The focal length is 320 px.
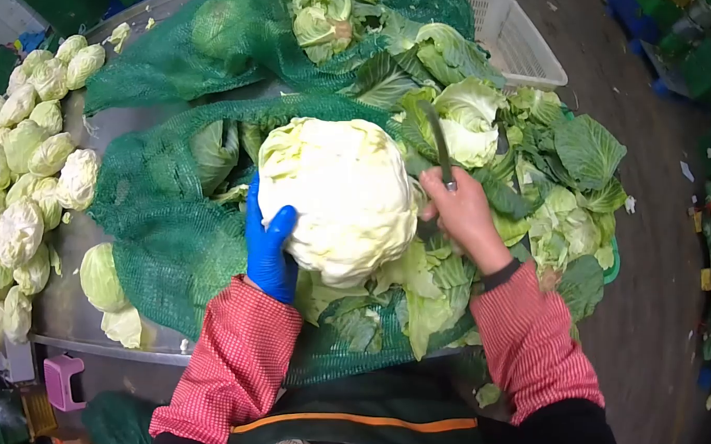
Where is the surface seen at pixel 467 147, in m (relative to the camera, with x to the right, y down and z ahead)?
(0.190, -0.128, 0.506)

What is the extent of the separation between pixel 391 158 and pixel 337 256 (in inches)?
4.26

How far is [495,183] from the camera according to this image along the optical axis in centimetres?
40.4

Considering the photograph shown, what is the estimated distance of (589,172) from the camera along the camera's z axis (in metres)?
0.549

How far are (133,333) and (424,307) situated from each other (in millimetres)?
557

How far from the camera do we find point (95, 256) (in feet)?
1.527

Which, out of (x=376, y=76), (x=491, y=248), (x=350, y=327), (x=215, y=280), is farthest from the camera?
(x=376, y=76)

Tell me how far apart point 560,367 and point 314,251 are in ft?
0.962

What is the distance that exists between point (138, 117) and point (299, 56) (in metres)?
0.453

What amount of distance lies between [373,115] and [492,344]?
410 millimetres

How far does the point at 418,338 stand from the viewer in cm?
42.6

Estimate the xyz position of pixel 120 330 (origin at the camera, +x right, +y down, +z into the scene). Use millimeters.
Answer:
(-490, 221, 505)

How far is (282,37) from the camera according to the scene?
555 millimetres

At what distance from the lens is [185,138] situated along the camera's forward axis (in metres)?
0.458

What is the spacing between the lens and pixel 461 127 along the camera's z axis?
1.721 feet

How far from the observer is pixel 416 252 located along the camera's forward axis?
49.5 centimetres

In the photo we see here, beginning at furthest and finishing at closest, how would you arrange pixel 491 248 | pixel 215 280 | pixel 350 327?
pixel 350 327
pixel 215 280
pixel 491 248

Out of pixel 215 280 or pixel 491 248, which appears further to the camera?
pixel 215 280

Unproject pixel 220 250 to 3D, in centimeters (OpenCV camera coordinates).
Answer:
(-20.0, 4.1, 44.2)

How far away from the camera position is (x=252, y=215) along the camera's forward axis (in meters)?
0.338

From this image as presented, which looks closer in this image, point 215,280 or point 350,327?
point 215,280

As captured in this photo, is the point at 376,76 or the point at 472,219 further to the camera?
the point at 376,76

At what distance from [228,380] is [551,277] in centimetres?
64.8
